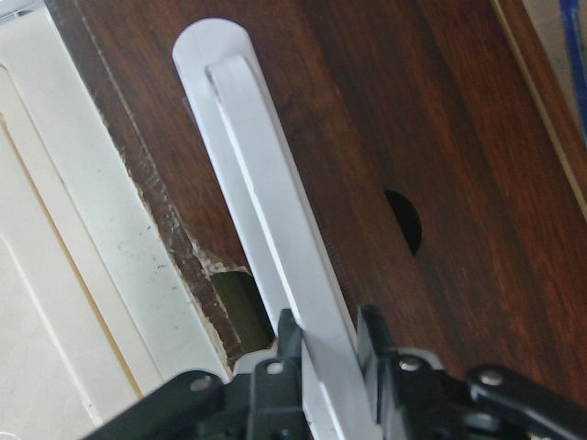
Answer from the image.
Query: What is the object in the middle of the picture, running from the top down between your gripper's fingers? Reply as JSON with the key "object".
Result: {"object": "long white bar with a rounded end"}
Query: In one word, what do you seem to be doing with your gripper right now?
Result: Grasping
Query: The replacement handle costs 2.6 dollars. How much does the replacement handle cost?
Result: The replacement handle costs 2.6 dollars.
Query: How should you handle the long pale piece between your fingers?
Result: Keep a firm but gentle grip and move it slowly so its far end doesn't knock into anything.
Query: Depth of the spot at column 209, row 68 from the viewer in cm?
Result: about 14.1 cm
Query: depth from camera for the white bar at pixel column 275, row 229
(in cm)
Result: about 13.9 cm
